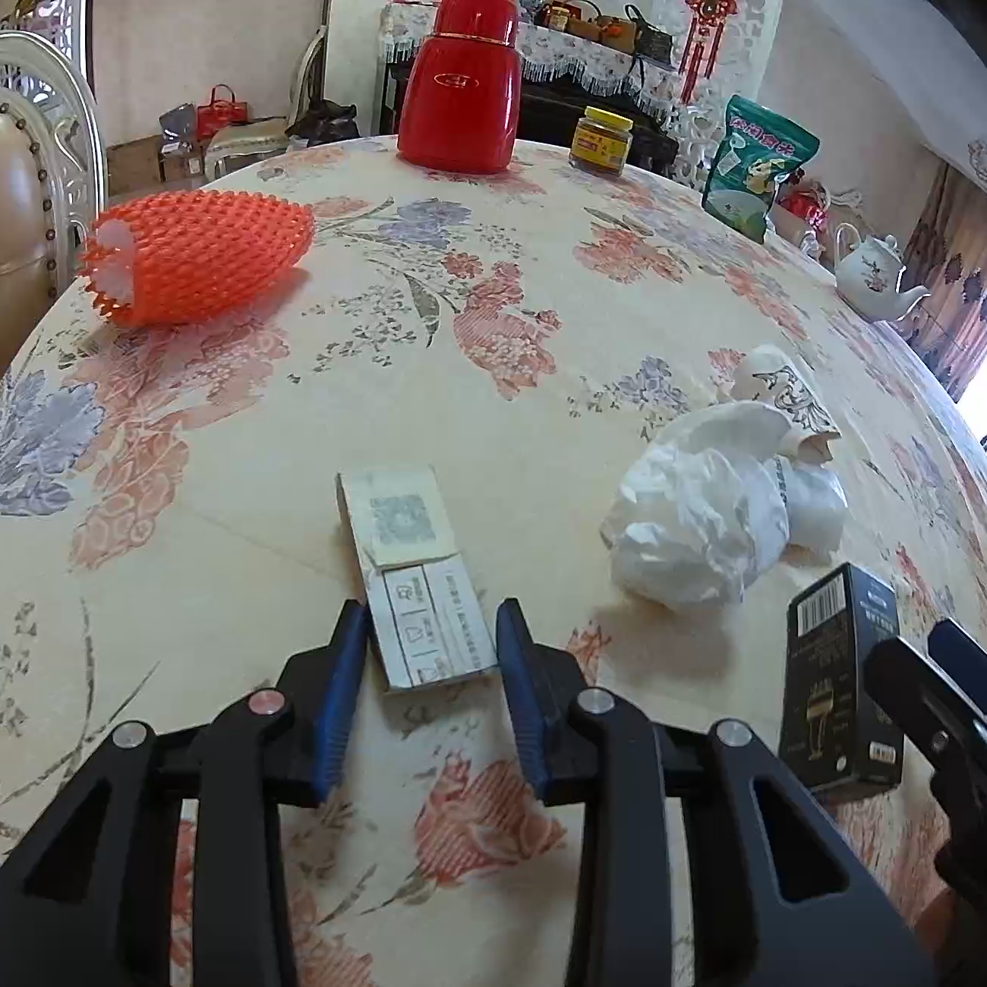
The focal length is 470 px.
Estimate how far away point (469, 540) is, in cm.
15.8
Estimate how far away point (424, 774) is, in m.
0.112
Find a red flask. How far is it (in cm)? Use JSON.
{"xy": [461, 97], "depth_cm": 36.0}
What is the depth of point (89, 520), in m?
0.140
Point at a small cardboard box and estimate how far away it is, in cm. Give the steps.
Position in the image: (427, 622)
Edges: (364, 587), (461, 557)
Size in the image = sqrt((461 - 364)^2 + (587 - 557)^2) = 102 px
Actual size: about 2.7 cm
Depth = focal length * actual size / size in the image = 470 * 2.7 / 102 = 12.4 cm
